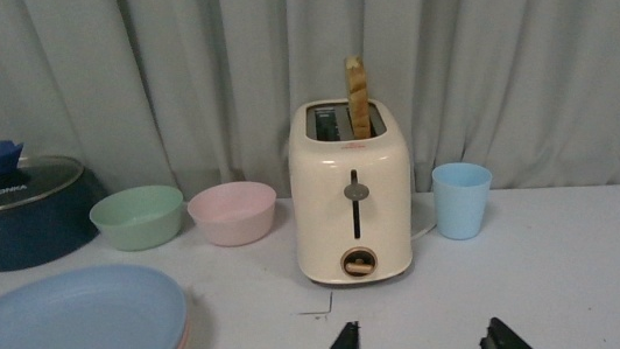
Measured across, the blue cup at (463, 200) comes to 0.067 meters.
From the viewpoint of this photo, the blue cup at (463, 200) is 0.576 meters away.
